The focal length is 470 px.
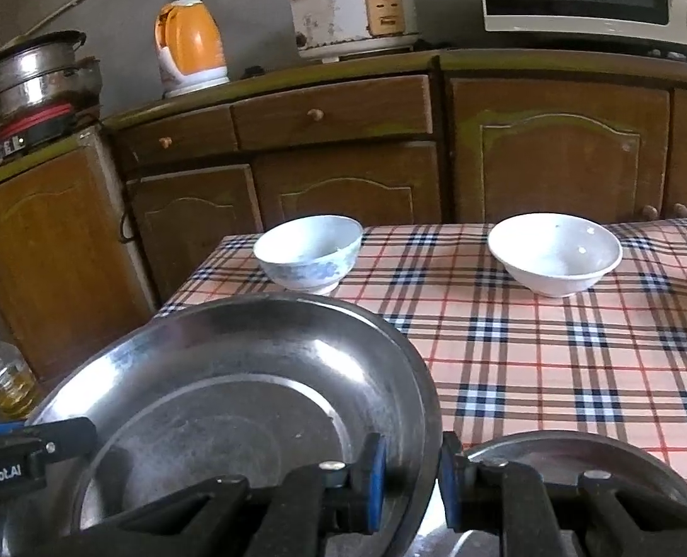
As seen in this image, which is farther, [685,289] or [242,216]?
[242,216]

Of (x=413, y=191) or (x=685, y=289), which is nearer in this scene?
(x=685, y=289)

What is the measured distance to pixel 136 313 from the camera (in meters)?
1.170

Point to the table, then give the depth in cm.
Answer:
[623,343], 39.3 cm

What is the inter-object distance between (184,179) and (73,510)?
0.901 meters

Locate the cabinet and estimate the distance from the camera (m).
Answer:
(561,141), 0.687 m

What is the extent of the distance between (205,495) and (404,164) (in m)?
0.782

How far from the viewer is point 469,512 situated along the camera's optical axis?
87 millimetres

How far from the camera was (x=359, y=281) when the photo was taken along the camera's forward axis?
572 mm

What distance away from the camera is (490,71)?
0.676 m

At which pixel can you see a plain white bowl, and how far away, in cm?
[554,255], 52.4 cm

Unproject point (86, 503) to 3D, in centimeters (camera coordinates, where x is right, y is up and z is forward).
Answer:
(-11.6, -9.2, 16.6)

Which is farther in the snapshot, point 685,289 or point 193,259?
point 193,259

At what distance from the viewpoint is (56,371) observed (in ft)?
3.659

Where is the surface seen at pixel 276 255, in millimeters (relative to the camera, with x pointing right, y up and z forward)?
(-83, 29, 578)

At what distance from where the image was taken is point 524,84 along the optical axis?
0.665 m

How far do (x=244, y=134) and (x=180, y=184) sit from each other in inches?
8.62

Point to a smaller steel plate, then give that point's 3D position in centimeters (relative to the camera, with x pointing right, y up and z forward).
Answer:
(580, 456), at (16.1, -12.1, 27.6)

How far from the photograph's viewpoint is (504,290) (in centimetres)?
50.3

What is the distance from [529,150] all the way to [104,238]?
966 mm

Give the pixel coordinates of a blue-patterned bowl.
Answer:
[309,255]

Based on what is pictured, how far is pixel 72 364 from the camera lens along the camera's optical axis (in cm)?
113.1
